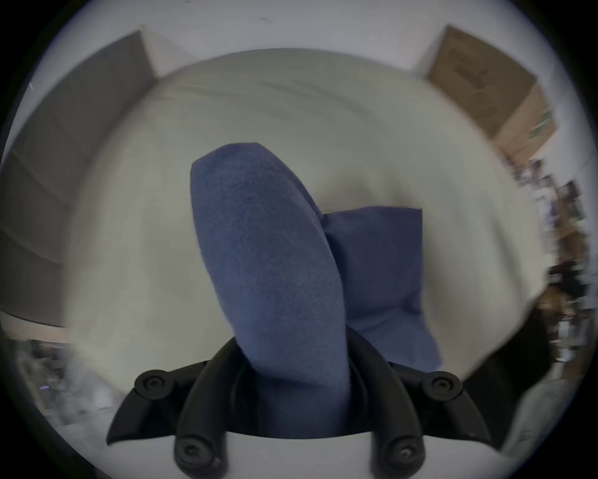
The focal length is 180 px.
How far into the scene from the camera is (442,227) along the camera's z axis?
19.2 centimetres

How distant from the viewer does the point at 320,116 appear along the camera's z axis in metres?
0.255

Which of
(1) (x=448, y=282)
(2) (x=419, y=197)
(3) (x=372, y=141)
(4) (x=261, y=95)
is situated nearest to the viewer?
(1) (x=448, y=282)

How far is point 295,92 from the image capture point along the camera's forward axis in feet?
0.938

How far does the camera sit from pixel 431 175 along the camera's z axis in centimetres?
22.5

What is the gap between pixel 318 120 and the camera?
24.9 centimetres

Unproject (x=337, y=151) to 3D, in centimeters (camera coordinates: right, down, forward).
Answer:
(5.3, -12.5, 22.6)

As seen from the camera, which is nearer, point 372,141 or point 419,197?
point 419,197

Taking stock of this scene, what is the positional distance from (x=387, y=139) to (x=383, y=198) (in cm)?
13.4

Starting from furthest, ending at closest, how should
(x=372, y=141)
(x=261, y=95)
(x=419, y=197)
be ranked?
(x=261, y=95) → (x=372, y=141) → (x=419, y=197)

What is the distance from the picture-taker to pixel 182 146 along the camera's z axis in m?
0.226

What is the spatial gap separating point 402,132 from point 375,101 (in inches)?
4.66

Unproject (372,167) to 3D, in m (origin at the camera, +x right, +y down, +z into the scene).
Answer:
(0.101, -0.100, 0.219)

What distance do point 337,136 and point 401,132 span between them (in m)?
0.143

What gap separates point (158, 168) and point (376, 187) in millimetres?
331

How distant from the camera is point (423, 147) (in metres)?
0.249

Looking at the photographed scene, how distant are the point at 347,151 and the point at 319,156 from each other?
1.73 inches

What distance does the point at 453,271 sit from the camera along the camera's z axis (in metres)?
0.171

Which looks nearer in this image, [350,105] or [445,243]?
[445,243]

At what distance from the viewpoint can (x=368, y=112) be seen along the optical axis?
27.4 cm

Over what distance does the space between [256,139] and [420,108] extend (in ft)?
1.512

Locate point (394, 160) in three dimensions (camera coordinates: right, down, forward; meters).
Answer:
(0.145, -0.121, 0.228)

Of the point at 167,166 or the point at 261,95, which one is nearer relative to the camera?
the point at 167,166
